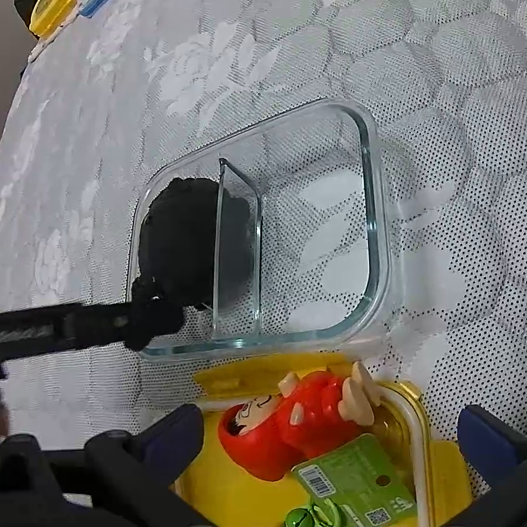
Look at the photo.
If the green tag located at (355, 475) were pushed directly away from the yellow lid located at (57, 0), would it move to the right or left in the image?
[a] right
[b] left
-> [a]
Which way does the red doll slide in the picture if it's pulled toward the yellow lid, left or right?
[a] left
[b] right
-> [a]
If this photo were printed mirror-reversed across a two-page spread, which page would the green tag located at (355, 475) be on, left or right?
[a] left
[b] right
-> [a]
